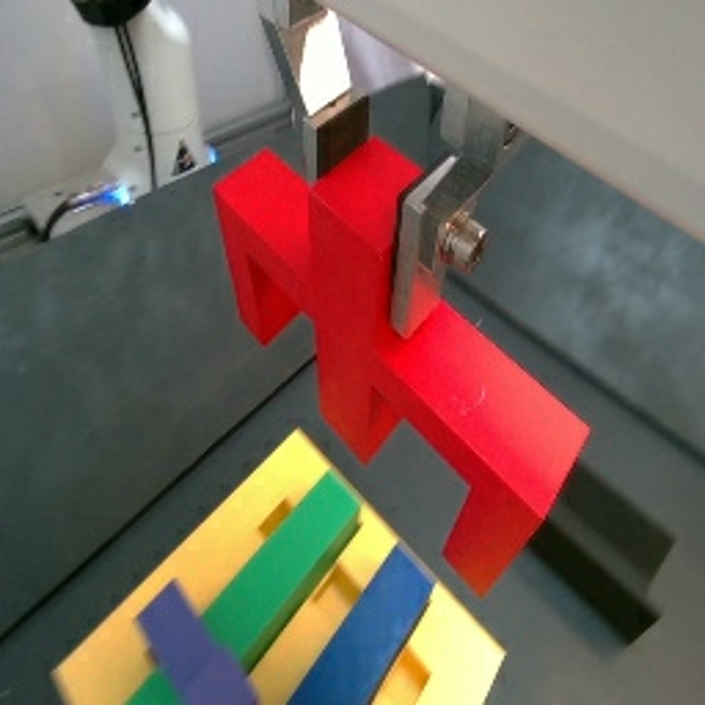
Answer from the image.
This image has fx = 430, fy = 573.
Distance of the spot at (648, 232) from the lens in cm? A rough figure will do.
56 cm

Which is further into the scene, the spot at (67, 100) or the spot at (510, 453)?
The spot at (67, 100)

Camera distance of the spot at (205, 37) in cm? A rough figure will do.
94 cm

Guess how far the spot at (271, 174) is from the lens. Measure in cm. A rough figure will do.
19 cm

